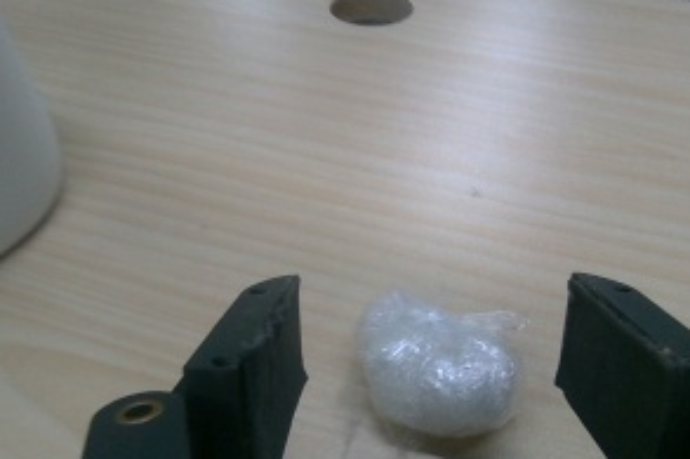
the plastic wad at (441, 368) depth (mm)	133
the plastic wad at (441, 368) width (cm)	4.3
